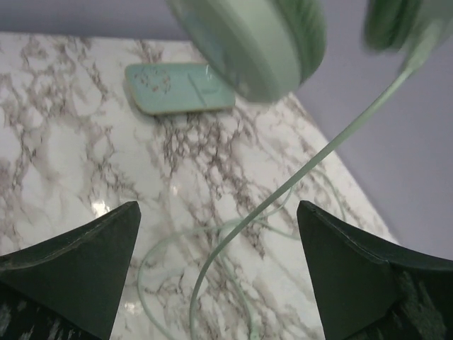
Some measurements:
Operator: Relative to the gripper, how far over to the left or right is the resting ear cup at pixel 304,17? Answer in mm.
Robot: right by 44mm
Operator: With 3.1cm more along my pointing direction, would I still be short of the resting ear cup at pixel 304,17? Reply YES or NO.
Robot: YES
